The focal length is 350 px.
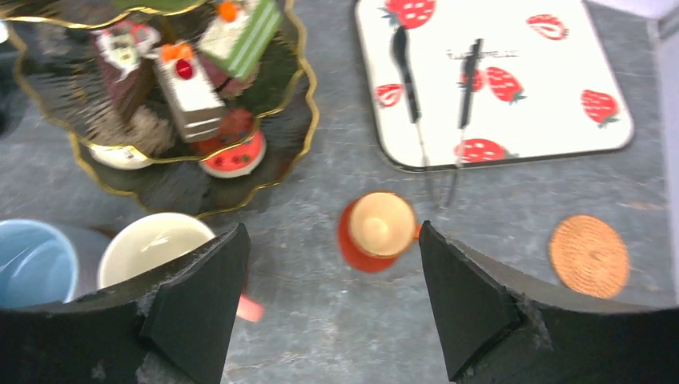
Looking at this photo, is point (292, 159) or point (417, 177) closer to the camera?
point (292, 159)

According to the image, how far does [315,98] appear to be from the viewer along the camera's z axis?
41.9 cm

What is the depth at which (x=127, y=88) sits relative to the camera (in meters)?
0.234

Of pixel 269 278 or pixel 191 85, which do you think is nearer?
pixel 191 85

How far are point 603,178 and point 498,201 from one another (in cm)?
15.5

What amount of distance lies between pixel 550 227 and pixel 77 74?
493 millimetres

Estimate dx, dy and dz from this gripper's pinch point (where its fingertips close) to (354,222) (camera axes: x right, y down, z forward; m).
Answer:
(0.017, 0.010, 0.173)

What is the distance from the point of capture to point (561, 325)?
57mm

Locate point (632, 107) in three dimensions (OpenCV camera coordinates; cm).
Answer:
(41.4, -12.0, 48.1)

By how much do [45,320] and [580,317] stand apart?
0.077 m

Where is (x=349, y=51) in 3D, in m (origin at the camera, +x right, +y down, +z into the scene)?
(0.015, -0.182, 0.444)

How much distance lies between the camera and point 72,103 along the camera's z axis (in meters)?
0.243

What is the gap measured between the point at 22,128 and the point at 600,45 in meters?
0.752

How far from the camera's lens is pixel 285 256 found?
14.24 inches

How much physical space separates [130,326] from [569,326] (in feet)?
0.253

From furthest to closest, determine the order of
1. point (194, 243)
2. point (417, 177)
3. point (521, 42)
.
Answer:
point (521, 42) > point (417, 177) > point (194, 243)

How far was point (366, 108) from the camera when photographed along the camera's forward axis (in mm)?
424

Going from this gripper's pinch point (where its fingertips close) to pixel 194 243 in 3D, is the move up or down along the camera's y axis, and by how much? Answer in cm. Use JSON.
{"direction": "down", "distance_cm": 2.1}

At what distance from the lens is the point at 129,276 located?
249 millimetres

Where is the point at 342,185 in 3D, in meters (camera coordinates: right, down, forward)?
(0.005, -0.009, 0.392)

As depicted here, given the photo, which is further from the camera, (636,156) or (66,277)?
(636,156)

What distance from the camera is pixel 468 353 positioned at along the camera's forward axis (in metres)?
0.097

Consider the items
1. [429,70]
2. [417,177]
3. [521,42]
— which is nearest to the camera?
[417,177]

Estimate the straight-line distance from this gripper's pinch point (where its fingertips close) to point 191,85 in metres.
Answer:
0.159

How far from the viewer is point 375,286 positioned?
0.365 metres

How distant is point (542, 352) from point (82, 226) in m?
0.407

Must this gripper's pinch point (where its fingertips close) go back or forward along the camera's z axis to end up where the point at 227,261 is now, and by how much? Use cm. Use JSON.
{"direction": "back", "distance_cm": 2.9}
